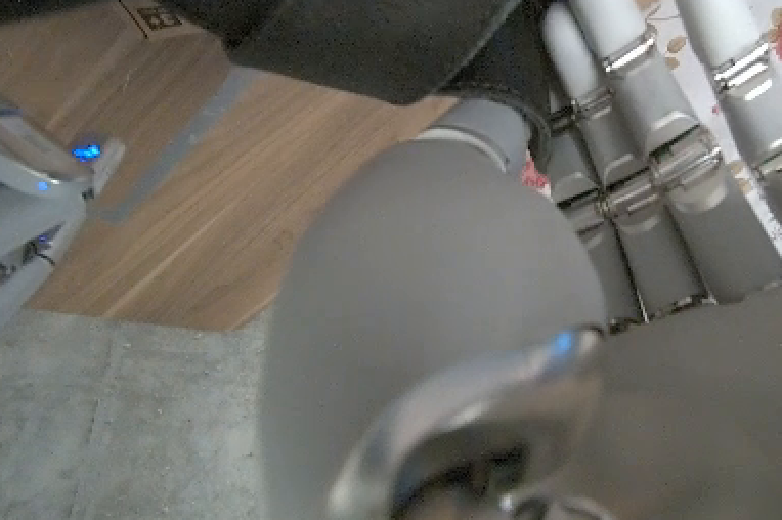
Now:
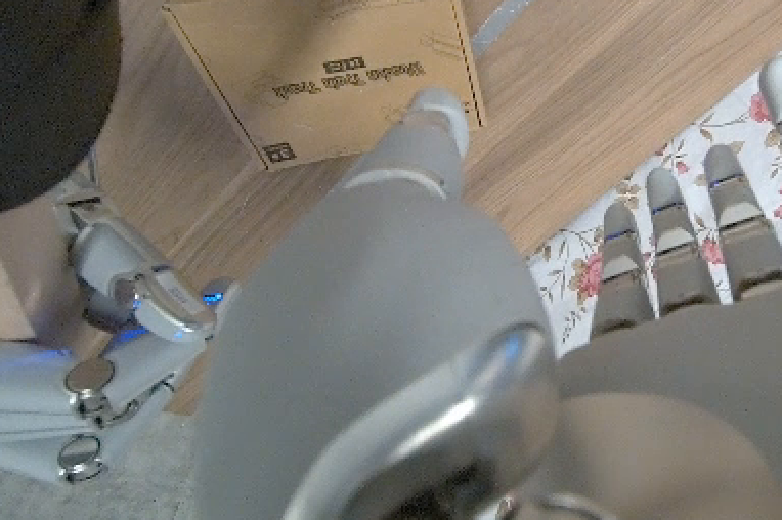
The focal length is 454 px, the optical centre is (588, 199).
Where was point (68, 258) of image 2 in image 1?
out of view
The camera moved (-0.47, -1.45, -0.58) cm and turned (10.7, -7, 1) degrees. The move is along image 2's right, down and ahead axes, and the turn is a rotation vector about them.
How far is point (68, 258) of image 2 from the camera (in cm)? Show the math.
Match in image 1: out of view, so can't triangulate
Depth by eye ≈ 19.6 cm
